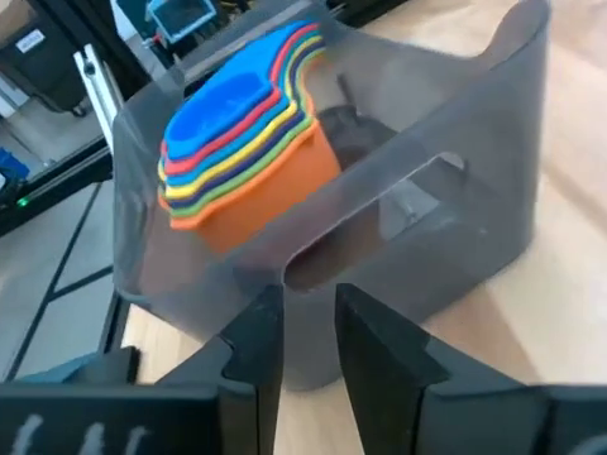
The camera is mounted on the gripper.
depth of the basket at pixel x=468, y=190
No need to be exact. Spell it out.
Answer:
Twelve centimetres.
